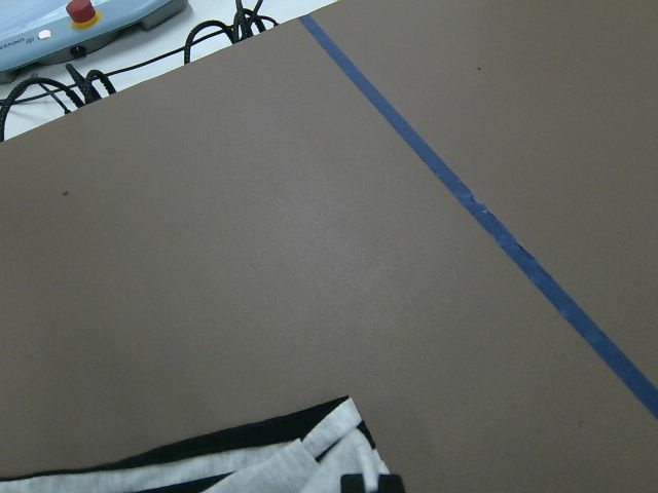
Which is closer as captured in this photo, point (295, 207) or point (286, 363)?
point (286, 363)

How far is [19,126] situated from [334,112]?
1.296 ft

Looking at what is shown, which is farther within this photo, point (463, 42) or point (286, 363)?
point (463, 42)

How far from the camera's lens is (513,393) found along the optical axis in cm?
22.0

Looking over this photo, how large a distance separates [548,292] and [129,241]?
241 millimetres

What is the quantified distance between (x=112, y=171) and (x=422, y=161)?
0.681ft

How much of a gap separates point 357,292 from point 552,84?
0.20 metres

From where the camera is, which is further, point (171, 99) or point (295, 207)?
point (171, 99)

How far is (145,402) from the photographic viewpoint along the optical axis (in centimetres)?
23.7

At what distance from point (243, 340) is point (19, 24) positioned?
567 mm

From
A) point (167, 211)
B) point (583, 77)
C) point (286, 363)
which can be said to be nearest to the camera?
point (286, 363)

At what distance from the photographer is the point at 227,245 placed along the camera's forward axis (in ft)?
0.92

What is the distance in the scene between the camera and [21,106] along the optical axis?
1.769 ft

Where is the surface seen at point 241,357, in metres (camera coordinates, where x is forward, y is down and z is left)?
(0.244, 0.058, 0.046)

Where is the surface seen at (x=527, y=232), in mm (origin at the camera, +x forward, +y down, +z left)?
(265, -7, -110)

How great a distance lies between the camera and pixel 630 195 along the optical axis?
27.0 centimetres

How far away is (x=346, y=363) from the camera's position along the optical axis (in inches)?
9.30

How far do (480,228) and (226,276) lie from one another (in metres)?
0.15

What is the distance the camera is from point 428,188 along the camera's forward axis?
0.29m

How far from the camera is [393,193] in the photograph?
0.29 m

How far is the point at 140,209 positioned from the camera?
11.93 inches

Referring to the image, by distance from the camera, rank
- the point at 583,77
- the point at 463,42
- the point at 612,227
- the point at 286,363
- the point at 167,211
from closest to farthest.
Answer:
1. the point at 286,363
2. the point at 612,227
3. the point at 167,211
4. the point at 583,77
5. the point at 463,42

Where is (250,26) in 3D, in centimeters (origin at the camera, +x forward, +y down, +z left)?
(46.4, -21.4, 7.8)
